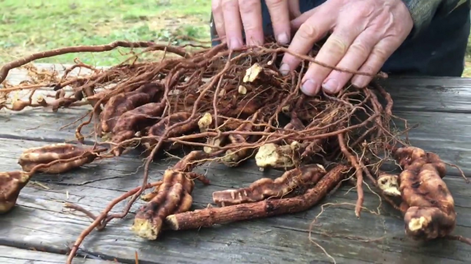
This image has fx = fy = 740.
Input: Please tell me the depth of the segmented tuber @ (273, 186) as seen from the camera. Give it in metres.
Output: 0.792 metres.
Input: Please verify whether the lens is less than 2 metres from the spot at pixel (200, 168).
Output: Yes.
Input: What depth does the camera see the spot at pixel (386, 6) at, in metres?
Output: 1.022 metres.
Input: Depth estimate for the spot at pixel (65, 193), please. Give it in metres.
Output: 0.827 metres.
Input: Find the depth of the spot at pixel (300, 204). Give it in metres.
Output: 0.772 metres.
Input: Any idea how far the spot at pixel (300, 204) is from the segmented tuber @ (273, 186), in metres?
Output: 0.038 metres.
